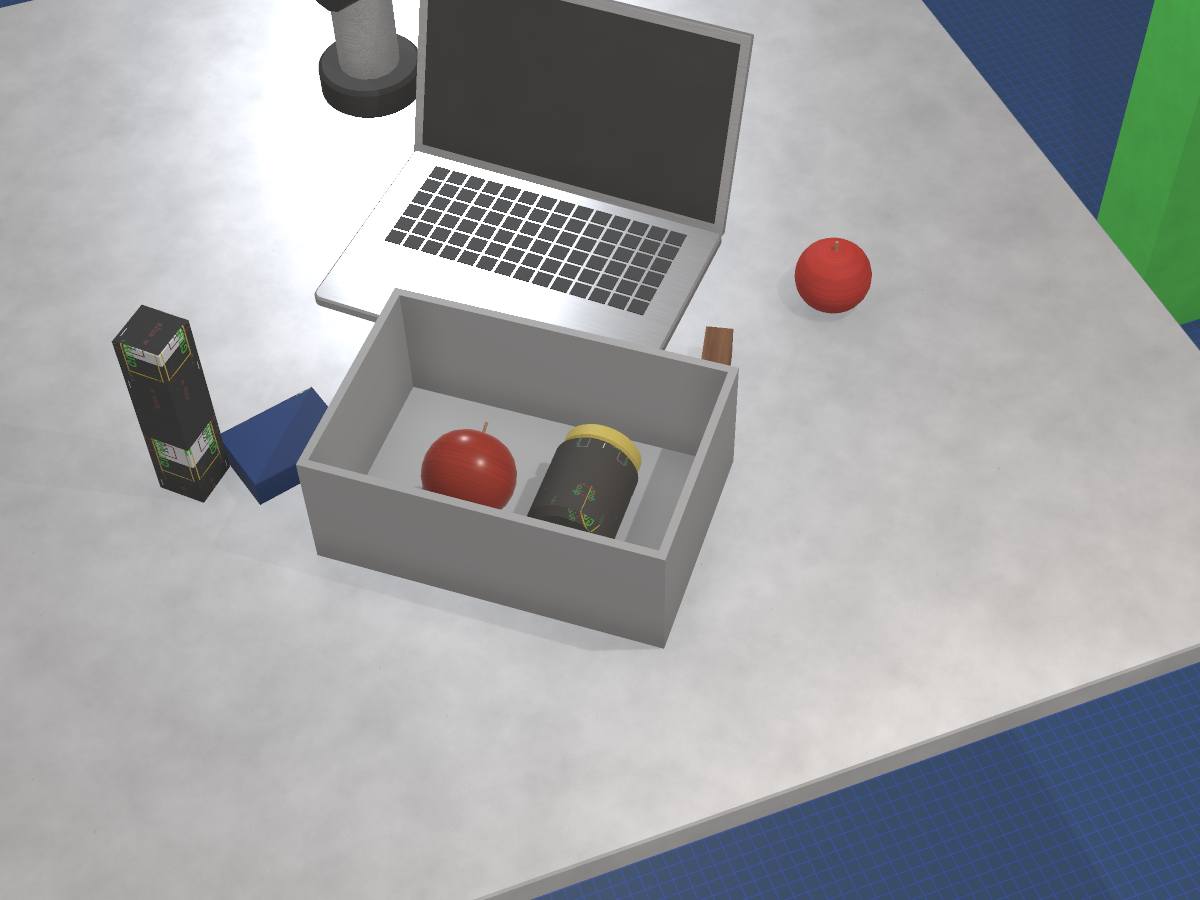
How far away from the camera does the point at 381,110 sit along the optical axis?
6.052 feet

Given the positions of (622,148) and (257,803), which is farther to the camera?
(622,148)

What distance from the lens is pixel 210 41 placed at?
193.8 centimetres

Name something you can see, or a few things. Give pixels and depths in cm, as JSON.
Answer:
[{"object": "box", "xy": [273, 444], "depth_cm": 155.1}, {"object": "laptop", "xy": [558, 167], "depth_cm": 175.2}]

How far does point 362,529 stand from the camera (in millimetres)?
1458

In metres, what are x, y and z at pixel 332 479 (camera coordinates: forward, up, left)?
(1.417, -0.023, 0.207)

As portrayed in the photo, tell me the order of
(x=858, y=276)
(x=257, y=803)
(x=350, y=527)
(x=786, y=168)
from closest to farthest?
(x=257, y=803), (x=350, y=527), (x=858, y=276), (x=786, y=168)

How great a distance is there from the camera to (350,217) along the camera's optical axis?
1.764 meters

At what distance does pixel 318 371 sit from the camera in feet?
5.378

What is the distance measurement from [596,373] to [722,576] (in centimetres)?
19.9

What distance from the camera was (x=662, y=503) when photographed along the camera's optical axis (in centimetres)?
153.4

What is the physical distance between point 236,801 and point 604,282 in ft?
1.942

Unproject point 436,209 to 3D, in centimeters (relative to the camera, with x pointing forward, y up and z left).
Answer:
(175.1, 23.1, 15.7)

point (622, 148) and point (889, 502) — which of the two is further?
point (622, 148)

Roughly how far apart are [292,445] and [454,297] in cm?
22.6

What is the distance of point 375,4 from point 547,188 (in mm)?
246

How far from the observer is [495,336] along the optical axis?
1.531 meters

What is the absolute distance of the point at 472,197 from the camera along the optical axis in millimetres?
1759
